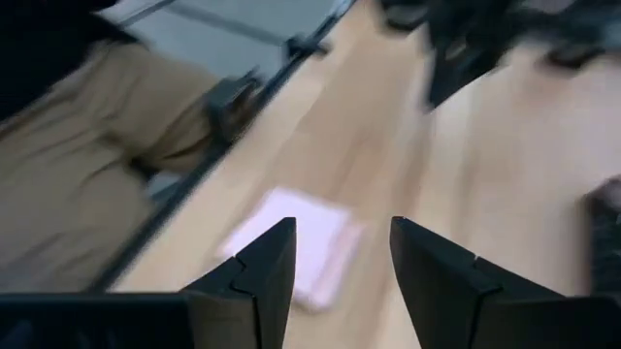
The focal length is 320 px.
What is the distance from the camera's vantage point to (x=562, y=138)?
0.367m

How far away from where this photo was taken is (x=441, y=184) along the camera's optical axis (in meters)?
0.309

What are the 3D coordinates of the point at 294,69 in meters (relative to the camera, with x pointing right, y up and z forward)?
(-0.023, 0.139, 0.410)

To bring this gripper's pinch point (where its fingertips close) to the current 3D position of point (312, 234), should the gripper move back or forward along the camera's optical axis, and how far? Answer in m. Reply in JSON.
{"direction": "forward", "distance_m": 0.134}

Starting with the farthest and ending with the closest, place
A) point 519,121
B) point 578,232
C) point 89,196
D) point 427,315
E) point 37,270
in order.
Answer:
point 89,196, point 37,270, point 519,121, point 578,232, point 427,315

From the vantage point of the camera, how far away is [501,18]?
0.799 feet

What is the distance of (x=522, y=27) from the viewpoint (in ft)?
0.784

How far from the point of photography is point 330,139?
336mm

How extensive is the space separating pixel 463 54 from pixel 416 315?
242 millimetres

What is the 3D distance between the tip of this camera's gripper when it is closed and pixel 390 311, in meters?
0.155

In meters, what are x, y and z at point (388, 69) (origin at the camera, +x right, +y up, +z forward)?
(0.104, 0.145, 0.426)

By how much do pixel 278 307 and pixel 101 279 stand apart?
0.707 ft

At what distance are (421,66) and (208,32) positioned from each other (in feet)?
6.320

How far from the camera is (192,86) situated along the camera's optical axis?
25.24 inches

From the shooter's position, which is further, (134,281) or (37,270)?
(37,270)

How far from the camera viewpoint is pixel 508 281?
60 mm

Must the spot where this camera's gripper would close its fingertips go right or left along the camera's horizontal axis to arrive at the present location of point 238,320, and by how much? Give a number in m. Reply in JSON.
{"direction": "left", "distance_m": 0.023}

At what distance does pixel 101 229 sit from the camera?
48.0 centimetres

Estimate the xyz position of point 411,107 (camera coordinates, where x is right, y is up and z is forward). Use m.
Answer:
(0.121, 0.083, 0.381)

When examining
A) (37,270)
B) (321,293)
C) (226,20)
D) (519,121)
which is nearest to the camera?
(321,293)

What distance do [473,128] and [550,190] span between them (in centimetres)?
10.1

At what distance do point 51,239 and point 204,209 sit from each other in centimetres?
34.7

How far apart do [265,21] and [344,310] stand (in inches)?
88.76

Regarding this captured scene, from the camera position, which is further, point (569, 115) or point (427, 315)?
point (569, 115)

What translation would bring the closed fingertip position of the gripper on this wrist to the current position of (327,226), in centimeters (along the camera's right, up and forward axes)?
(0.1, -2.2, 13.8)

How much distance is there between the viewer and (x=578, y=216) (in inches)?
11.73

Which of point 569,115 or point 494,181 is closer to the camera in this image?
point 494,181
